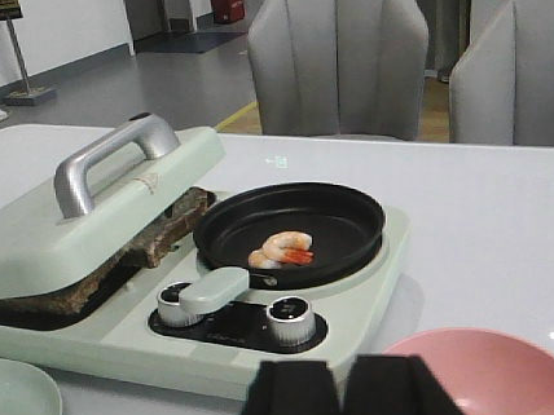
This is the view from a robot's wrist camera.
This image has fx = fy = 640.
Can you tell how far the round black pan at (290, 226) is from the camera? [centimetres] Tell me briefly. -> The estimated depth of the round black pan at (290, 226) from the camera is 58.7 cm.
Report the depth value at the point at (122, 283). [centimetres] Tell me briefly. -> The camera is separated from the point at (122, 283) by 51.8 cm.
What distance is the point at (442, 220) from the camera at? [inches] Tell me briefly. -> The camera sees the point at (442, 220) at a depth of 27.1 in.
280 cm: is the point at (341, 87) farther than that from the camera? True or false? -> false
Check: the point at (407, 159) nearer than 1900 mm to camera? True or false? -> true
